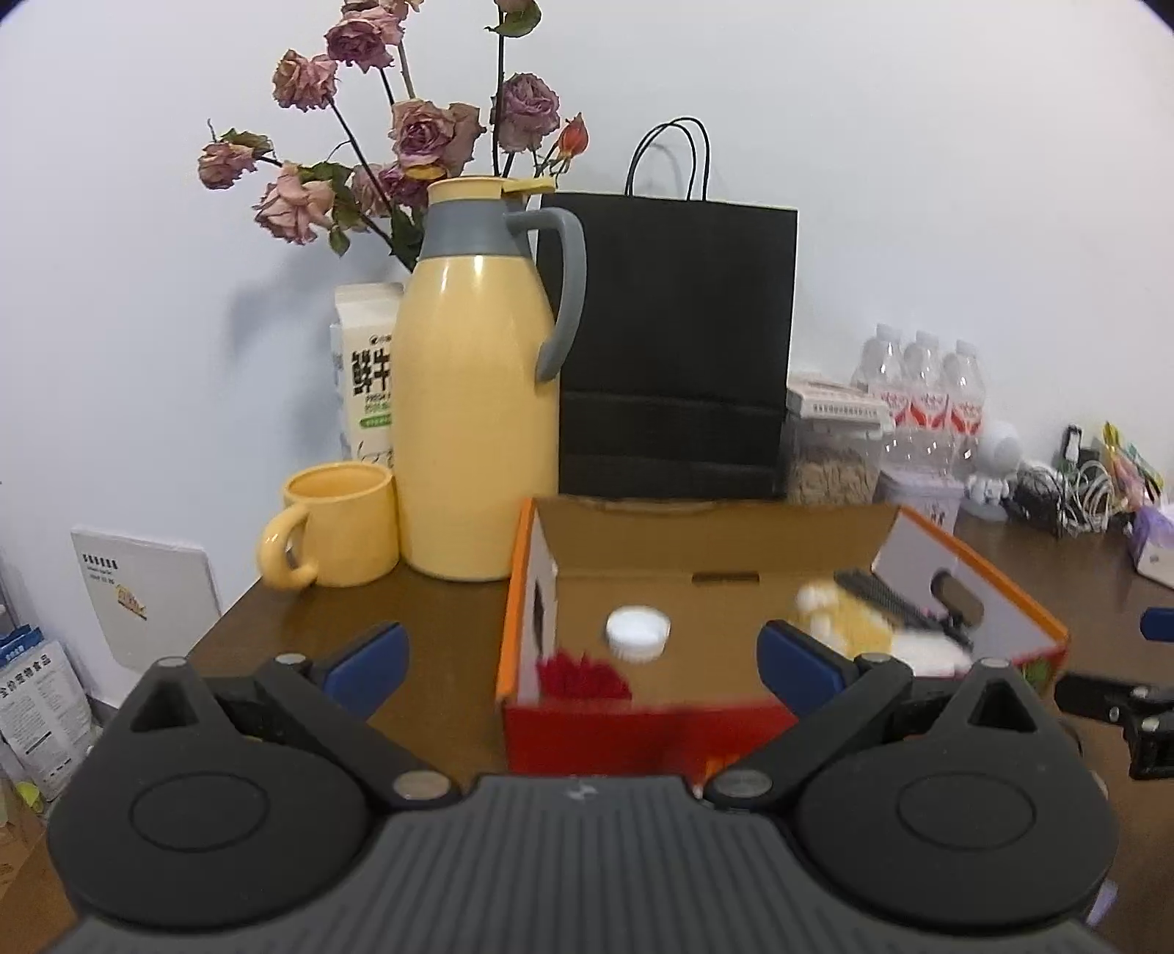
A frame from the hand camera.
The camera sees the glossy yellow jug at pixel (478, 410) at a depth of 38.6 cm.
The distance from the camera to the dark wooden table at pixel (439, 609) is 39.1 cm.
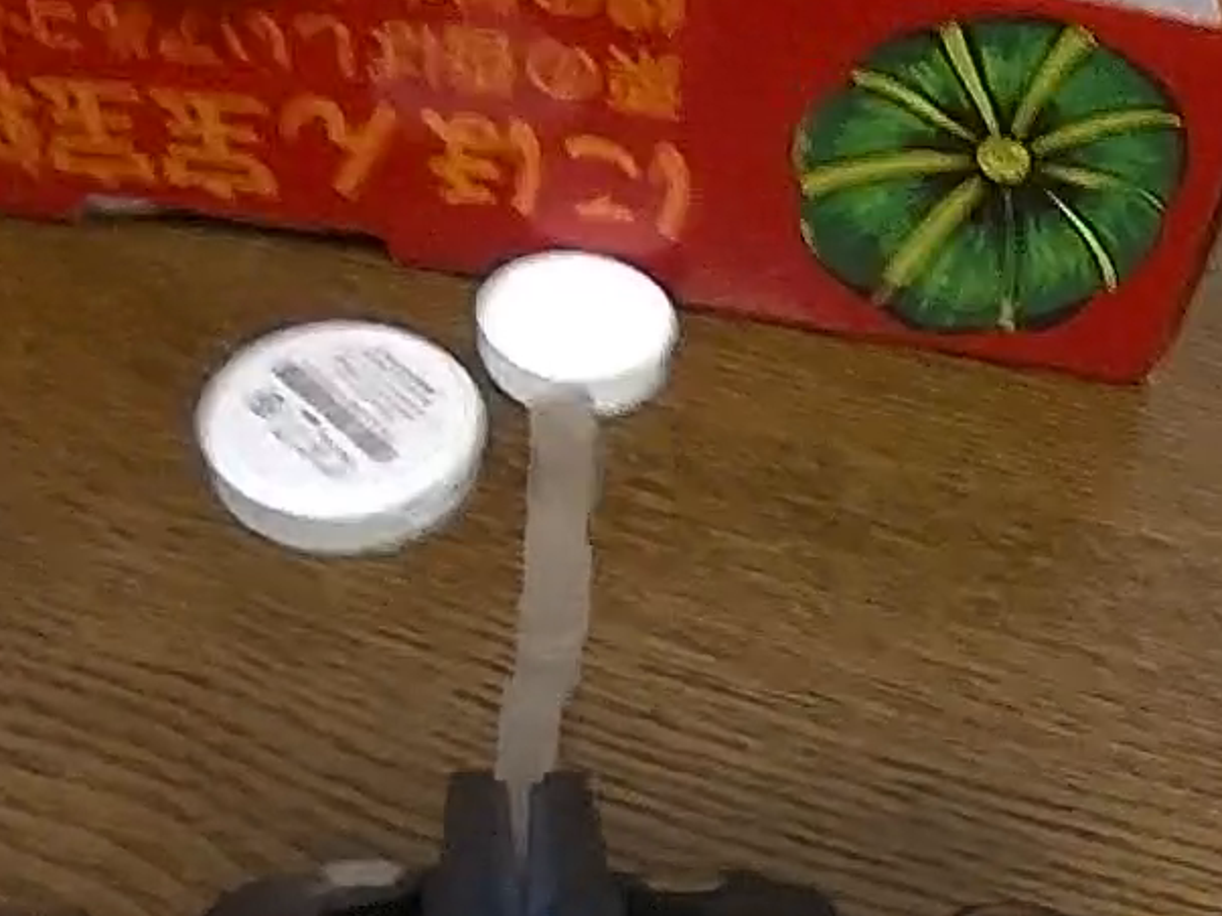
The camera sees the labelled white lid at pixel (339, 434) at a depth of 21.5 cm.
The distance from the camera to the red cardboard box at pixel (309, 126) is 23.8 cm.
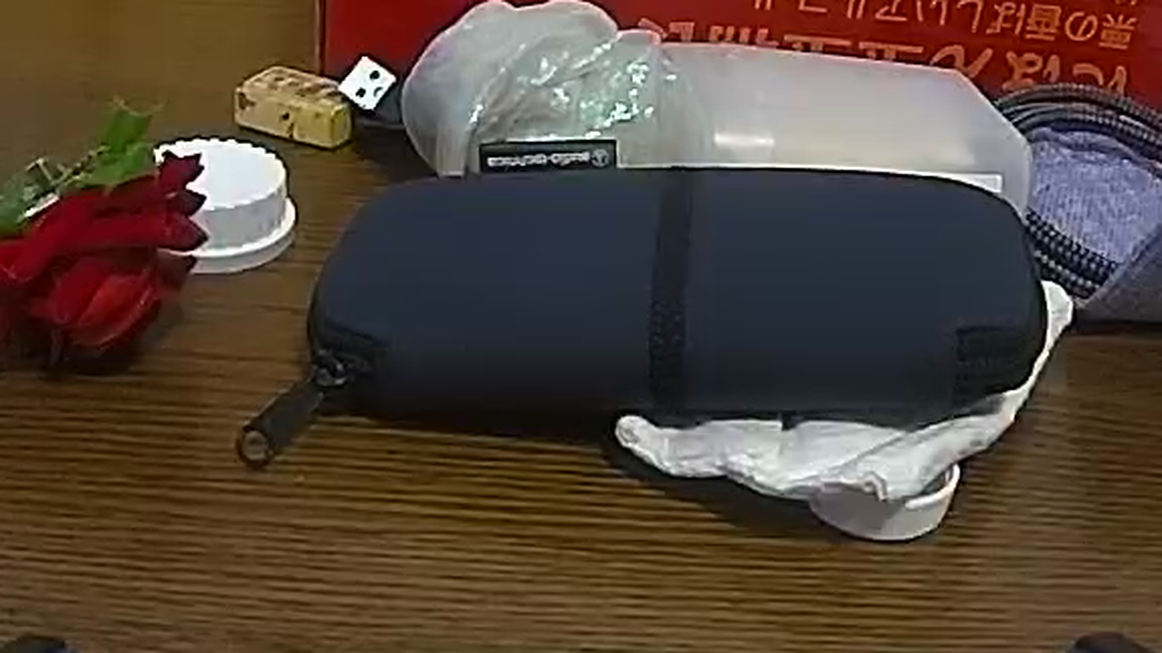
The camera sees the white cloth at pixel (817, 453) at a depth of 26.6 cm.
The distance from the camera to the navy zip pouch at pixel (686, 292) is 27.5 cm.
